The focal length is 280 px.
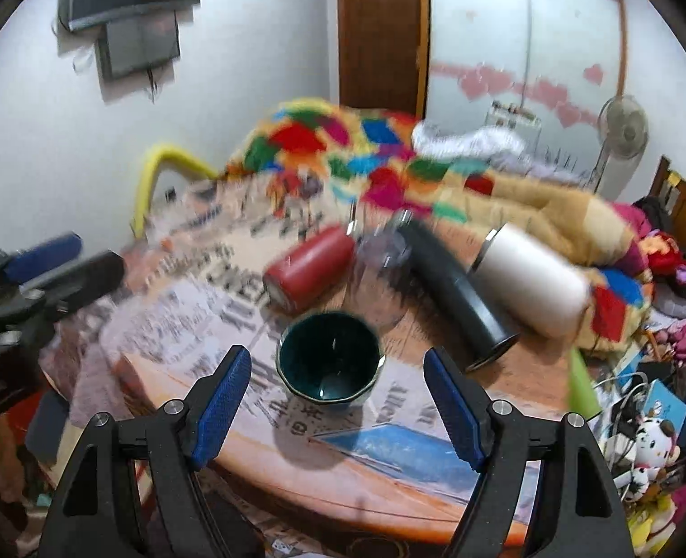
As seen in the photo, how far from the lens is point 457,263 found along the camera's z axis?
0.910 feet

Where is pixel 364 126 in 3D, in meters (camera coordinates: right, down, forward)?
(0.082, -0.554, 0.915)

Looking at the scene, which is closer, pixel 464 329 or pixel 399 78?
pixel 464 329

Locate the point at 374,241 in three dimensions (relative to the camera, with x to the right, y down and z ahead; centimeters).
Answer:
(3.1, -3.6, 27.2)

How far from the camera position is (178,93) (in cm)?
101.0

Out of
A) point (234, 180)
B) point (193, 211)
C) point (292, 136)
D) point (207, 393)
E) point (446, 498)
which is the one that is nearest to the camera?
point (207, 393)

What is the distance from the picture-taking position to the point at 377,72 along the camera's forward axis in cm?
213.7

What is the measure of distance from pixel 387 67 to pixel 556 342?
8.990 ft

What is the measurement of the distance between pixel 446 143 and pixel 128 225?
141.9 centimetres

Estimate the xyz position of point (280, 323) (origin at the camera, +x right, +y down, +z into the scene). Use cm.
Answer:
(-7.1, 5.0, 30.8)

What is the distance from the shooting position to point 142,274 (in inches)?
17.74

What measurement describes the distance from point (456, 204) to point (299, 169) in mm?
384

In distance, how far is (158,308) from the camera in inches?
12.93

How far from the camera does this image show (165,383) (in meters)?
0.252

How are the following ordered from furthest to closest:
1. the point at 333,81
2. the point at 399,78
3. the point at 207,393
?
the point at 333,81 > the point at 399,78 > the point at 207,393

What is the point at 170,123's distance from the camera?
1052 millimetres

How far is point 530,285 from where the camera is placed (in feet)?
0.819

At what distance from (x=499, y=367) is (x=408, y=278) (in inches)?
5.56

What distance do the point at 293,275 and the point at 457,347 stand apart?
17.8 cm

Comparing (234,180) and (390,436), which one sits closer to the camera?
(390,436)

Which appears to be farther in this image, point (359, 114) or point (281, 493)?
point (359, 114)

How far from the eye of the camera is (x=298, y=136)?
742 mm

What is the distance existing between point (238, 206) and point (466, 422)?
733 mm
